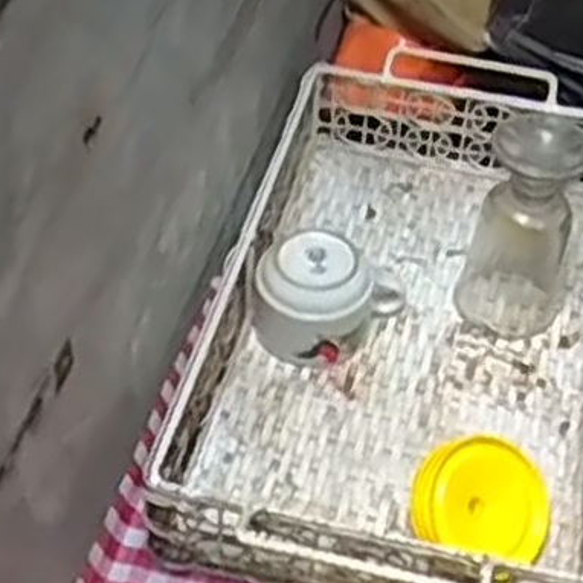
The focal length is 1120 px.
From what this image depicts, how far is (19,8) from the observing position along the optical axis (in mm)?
403

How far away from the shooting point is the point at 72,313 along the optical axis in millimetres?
525

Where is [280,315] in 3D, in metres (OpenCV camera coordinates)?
(-0.007, 0.016, 0.740)

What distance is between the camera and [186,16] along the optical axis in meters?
0.58

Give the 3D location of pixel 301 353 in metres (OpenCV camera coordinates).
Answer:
(0.007, 0.041, 0.750)

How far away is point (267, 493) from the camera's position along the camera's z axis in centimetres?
69.4

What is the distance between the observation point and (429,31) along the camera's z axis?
968 mm

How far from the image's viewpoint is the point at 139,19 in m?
0.51

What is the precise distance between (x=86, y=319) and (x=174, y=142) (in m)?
0.12

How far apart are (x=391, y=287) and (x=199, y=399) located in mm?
159

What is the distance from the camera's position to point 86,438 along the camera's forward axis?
22.96 inches

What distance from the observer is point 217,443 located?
0.72 meters

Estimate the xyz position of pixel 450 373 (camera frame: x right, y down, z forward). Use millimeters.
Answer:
(107, 55, 751)

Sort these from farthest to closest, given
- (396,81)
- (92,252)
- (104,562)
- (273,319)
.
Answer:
1. (396,81)
2. (273,319)
3. (104,562)
4. (92,252)

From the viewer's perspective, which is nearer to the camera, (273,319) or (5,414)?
(5,414)

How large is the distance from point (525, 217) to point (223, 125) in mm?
202

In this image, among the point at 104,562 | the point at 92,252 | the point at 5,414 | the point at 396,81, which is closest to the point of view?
the point at 5,414

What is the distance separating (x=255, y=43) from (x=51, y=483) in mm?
334

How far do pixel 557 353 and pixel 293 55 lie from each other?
293mm

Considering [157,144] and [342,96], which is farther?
[342,96]

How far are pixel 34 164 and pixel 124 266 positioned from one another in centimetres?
14.9

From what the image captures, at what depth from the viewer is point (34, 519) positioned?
0.53 metres
